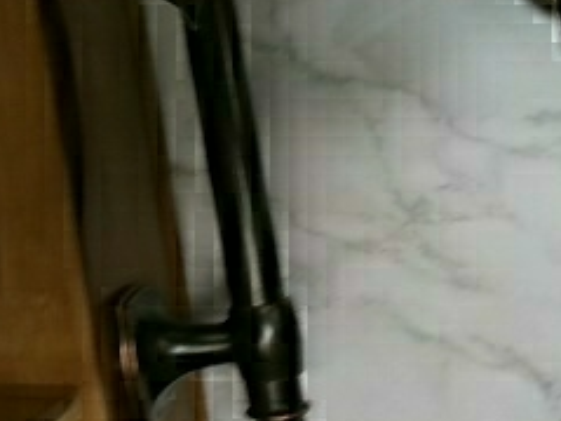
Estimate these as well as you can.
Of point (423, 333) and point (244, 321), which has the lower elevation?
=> Point (423, 333).
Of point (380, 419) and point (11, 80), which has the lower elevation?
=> Point (380, 419).
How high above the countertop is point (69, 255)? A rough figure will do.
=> 13 cm.
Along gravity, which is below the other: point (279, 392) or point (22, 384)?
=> Point (279, 392).
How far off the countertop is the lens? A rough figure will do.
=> 35 cm.
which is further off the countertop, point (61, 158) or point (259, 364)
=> Point (61, 158).
